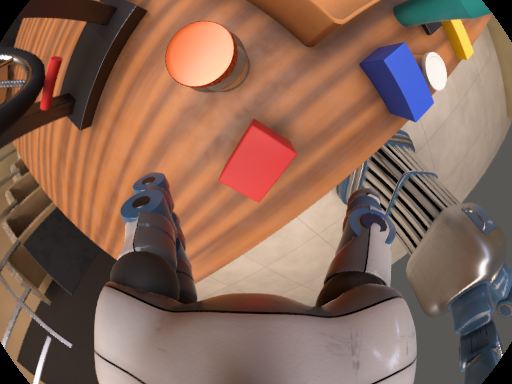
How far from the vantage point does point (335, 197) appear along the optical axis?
1.168m

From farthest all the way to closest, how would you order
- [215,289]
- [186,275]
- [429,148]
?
[215,289] → [429,148] → [186,275]

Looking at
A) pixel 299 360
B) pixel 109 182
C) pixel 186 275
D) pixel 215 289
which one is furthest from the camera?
pixel 215 289

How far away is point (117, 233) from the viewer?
0.358 meters

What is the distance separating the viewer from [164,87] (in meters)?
0.193

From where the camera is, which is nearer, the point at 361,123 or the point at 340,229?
the point at 361,123

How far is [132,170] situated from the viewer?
26.2 cm

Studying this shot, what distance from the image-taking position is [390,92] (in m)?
0.155

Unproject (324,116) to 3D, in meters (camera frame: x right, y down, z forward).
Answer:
(0.092, -0.101, 0.212)

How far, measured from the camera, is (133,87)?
188 millimetres

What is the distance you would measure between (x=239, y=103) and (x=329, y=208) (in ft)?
3.858

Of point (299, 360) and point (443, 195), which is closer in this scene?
point (299, 360)

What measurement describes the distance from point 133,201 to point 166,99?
19.8cm

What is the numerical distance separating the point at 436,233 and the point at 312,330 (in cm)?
63.2

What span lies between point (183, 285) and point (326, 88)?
24.8 cm

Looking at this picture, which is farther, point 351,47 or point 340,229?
point 340,229

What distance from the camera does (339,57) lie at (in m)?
0.167

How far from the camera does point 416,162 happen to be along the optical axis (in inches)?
23.89

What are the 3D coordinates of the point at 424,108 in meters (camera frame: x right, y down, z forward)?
(0.212, -0.105, 0.135)

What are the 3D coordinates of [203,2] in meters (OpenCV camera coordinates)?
(-0.068, -0.244, 0.129)

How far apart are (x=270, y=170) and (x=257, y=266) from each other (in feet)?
5.194

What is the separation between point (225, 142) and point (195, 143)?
0.044 meters

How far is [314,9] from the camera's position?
80mm
